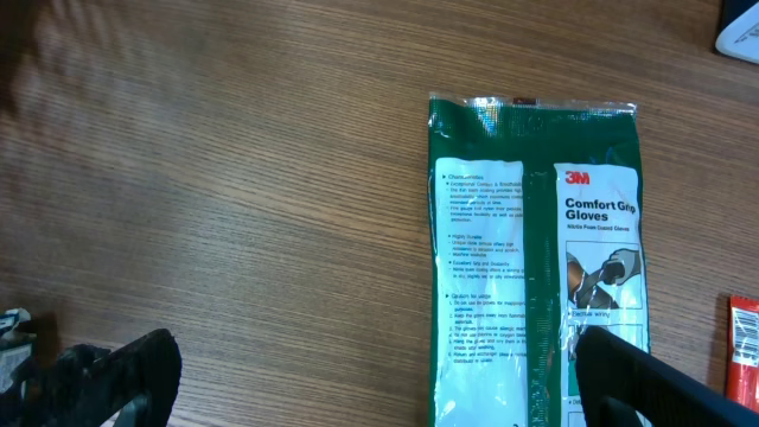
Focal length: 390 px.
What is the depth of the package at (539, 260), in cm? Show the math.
Actual size ≈ 12.7 cm
Opposite edges: (433, 261), (643, 260)
Size in the image = √((643 − 433)² + (261 − 260)²) = 210 px
Distance from the camera = focal length × actual size / size in the image = 390 × 12.7 / 210 = 23.6 cm
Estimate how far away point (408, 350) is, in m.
0.227
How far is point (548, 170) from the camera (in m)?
0.233
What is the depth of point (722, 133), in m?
0.255
